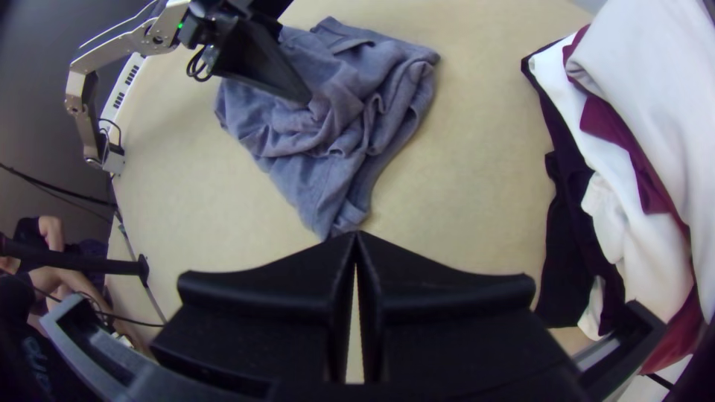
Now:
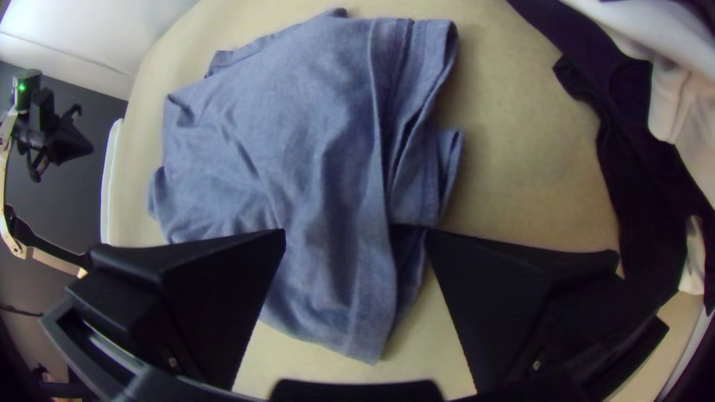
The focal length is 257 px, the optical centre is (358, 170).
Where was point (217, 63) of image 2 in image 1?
[326, 25]
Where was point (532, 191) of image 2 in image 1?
[504, 213]
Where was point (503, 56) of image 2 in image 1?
[521, 135]
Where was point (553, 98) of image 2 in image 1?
[537, 170]
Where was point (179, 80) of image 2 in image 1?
hidden
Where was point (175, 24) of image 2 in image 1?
out of view
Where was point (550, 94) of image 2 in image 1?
[536, 168]
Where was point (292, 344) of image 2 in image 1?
hidden
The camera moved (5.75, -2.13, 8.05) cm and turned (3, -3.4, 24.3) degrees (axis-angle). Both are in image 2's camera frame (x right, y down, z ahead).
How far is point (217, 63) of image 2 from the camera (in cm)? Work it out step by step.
In image 1: (326, 25)
Lens distortion: too large to triangulate
Depth: about 23.4 cm
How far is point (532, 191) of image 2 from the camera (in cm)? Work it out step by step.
In image 1: (504, 213)
Lens distortion: too large to triangulate
Depth: about 10.5 cm
